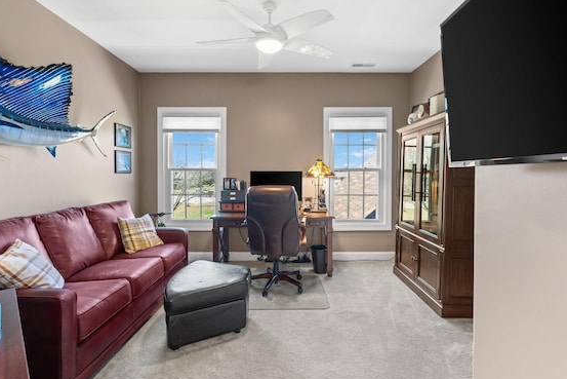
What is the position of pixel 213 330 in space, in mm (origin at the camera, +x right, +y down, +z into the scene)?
(-535, 1071, 2450)

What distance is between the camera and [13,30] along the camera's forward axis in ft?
7.88

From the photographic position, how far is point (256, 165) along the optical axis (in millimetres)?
4551

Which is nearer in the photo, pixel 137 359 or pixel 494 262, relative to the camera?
pixel 494 262

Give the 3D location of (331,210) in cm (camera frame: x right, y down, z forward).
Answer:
(69, 29, 467)

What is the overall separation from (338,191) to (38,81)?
3.66 meters

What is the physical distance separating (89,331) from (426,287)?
9.62 ft

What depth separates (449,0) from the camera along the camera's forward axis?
2696 millimetres

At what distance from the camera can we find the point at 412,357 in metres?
2.31

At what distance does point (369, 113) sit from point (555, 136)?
380 centimetres

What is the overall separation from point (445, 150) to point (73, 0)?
348 cm

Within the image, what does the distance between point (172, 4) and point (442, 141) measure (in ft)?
8.84

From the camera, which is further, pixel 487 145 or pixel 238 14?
pixel 238 14

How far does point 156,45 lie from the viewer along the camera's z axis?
3.55 meters

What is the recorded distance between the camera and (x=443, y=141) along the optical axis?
300 centimetres

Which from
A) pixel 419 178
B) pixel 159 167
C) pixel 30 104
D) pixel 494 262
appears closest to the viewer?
pixel 494 262

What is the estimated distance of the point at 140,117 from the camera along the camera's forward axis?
4.48 meters

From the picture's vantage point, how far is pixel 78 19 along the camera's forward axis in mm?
2940

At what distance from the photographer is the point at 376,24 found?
310 centimetres

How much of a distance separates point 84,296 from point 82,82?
233 cm

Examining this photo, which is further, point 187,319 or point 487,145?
point 187,319

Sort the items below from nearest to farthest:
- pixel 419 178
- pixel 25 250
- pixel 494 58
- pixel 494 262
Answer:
1. pixel 494 58
2. pixel 494 262
3. pixel 25 250
4. pixel 419 178

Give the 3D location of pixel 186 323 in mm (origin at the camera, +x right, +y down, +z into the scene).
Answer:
(-714, 973, 2337)
